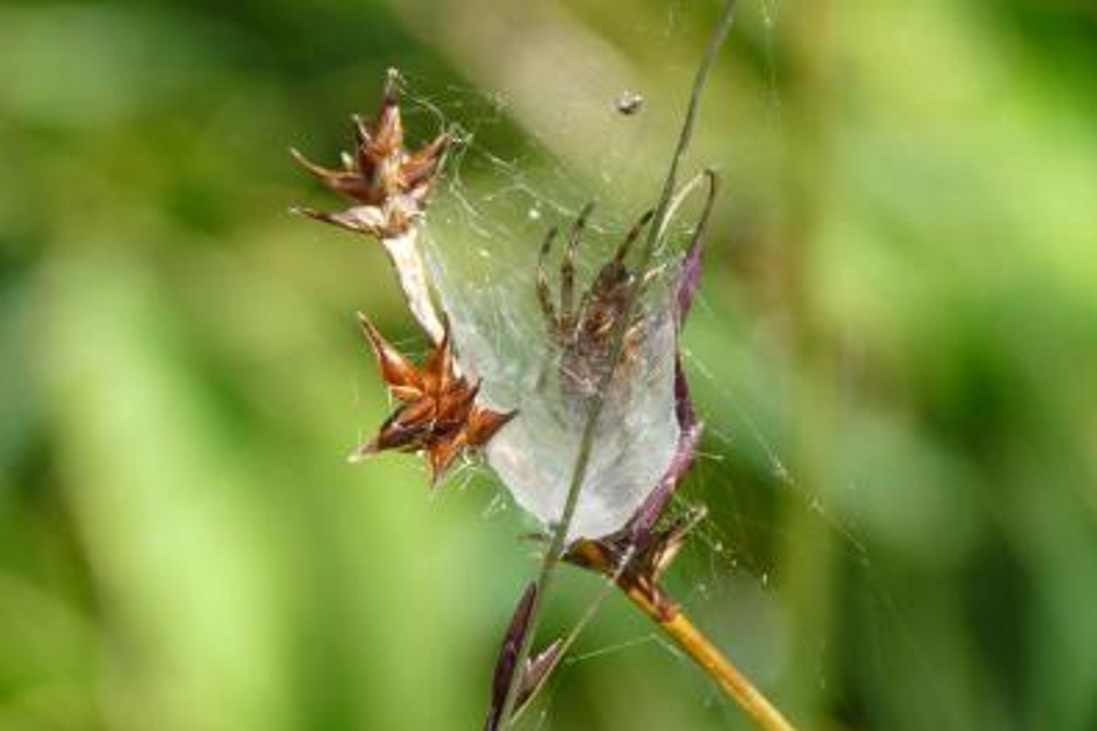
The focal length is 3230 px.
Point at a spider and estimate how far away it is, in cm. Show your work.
Pixel: (592, 309)
Edge pixels: (584, 396), (592, 204)
Span in the image = √((592 - 584)² + (396 - 204)²) = 192 px
True span ≈ 1.1 cm
Distance from the camera = focal length · true span / span in the image = 3230 · 1.1 / 192 = 18.5 cm
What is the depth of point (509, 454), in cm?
19.6
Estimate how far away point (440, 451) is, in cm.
17.5
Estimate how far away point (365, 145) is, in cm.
17.6
